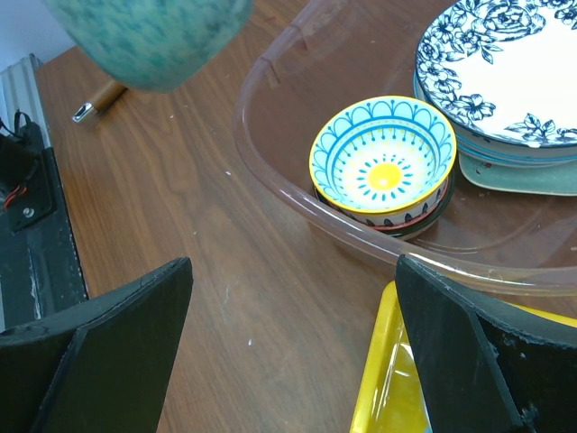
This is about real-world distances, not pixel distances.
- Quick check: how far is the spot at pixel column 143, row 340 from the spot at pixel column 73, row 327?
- 3.1 cm.
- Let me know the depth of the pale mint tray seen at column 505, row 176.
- 33.8 cm.
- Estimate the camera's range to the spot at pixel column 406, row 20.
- 49.5 cm.
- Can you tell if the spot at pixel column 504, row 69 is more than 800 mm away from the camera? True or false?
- False.
